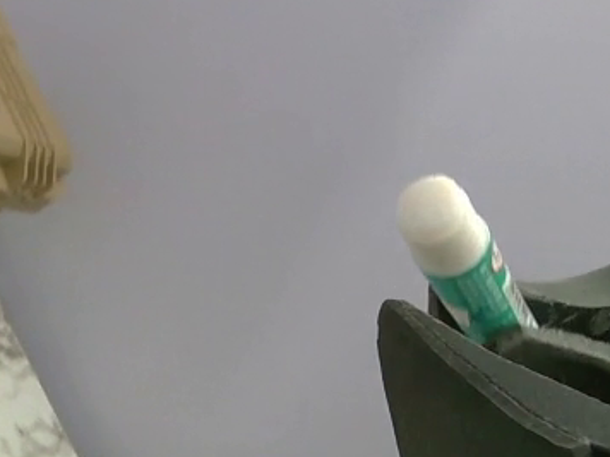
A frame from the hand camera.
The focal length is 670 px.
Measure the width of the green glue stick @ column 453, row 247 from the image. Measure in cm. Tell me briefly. The estimated width of the green glue stick @ column 453, row 247 is 1.9 cm.
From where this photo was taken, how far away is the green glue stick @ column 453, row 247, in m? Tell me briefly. The range from the camera to the green glue stick @ column 453, row 247 is 0.166 m.
